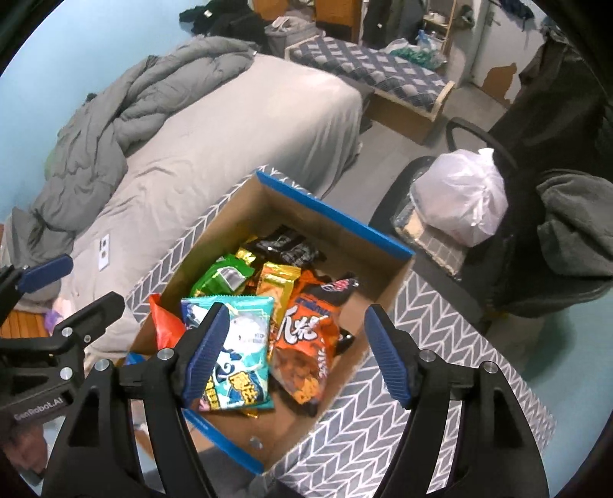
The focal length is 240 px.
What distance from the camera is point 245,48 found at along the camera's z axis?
1.01 m

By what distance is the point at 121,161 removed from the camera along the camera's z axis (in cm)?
83.7

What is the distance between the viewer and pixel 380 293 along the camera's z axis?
1.071ft

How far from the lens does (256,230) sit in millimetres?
377

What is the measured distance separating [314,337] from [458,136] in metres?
1.85

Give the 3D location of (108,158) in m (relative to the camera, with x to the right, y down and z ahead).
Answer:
(-0.879, -0.423, 0.783)

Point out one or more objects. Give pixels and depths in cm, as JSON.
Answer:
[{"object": "light blue bag", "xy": [245, 344], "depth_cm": 23.9}]

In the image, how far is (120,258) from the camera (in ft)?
2.32

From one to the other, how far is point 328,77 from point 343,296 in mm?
1140

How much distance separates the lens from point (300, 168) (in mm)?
955

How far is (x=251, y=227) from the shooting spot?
36.1 cm

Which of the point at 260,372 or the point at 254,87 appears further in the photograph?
the point at 254,87

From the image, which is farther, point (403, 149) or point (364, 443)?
point (403, 149)

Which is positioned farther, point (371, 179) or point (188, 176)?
point (371, 179)

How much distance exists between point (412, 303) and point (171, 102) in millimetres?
1291

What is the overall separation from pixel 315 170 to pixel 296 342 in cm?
94.6

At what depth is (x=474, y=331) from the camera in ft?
0.94

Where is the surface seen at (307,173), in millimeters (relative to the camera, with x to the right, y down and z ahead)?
(48, -332, 1012)
